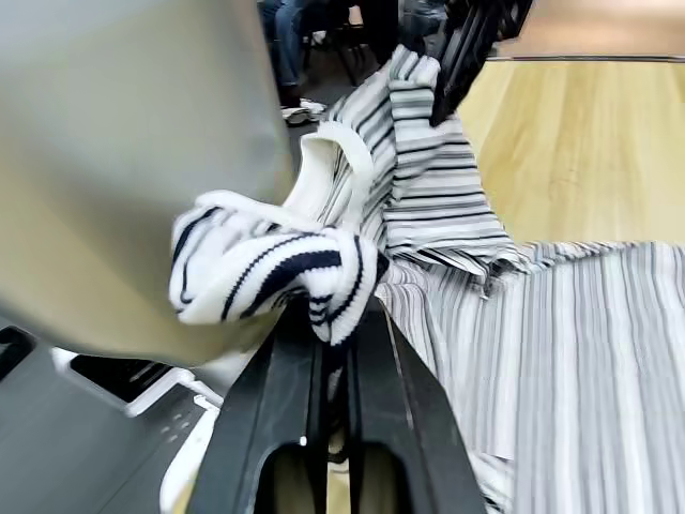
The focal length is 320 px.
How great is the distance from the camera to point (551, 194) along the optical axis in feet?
1.14

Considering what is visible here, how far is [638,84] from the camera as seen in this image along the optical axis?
462mm

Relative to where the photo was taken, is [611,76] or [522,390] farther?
[611,76]

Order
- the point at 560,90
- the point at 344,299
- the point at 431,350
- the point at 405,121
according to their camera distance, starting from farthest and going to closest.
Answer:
the point at 560,90 > the point at 431,350 > the point at 405,121 > the point at 344,299

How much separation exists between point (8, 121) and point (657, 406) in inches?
13.53

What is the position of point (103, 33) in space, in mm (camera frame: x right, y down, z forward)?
(-81, -82, 109)

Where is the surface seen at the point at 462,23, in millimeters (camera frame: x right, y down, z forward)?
(73, -150, 193)

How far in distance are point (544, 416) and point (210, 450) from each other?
0.23m

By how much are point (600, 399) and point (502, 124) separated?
1.261ft

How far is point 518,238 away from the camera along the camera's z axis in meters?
0.32

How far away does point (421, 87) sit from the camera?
0.582ft

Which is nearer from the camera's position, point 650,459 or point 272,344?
point 272,344

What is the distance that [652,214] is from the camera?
30.6 cm

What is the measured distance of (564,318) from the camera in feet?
0.81

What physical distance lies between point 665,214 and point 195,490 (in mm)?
424

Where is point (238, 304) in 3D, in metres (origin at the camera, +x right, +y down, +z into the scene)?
(-0.020, 0.006, 0.063)

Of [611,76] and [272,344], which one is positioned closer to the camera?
[272,344]

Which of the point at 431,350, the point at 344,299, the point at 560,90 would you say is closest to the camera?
the point at 344,299

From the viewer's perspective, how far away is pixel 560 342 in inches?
9.34

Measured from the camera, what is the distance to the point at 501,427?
8.21 inches

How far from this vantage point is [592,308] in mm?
250

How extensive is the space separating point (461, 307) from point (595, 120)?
36.4 centimetres

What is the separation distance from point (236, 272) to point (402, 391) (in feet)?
0.12
